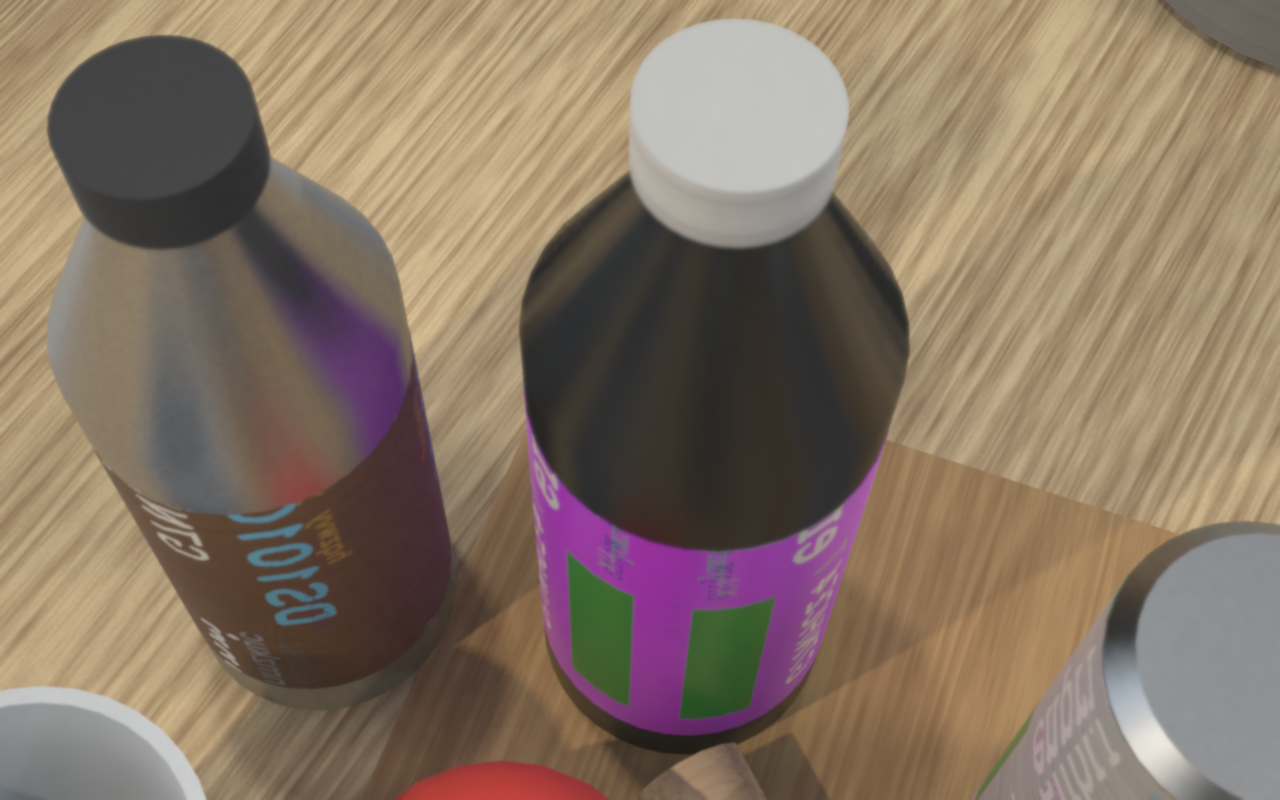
[request] Tell me if the surface at (610, 662) is farther away than the bottle at (247, 379).
[reply] yes
[request] How much distance lies between the surface at (828, 430) and the surface at (972, 589), point to point? Answer in centimeters.
[reply] approx 16 centimetres
[request] Tell me how far into the scene the surface at (828, 430) sits, measured from the camera. Answer in centimeters.
[reply] 27 centimetres, roughly.
